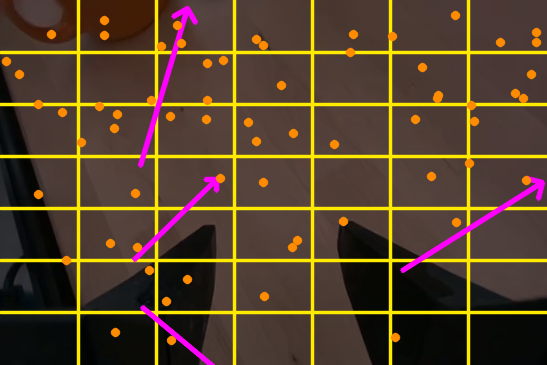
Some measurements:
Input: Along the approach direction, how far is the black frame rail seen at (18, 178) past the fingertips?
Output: 17.9 cm
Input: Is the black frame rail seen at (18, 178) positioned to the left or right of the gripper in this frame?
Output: Left
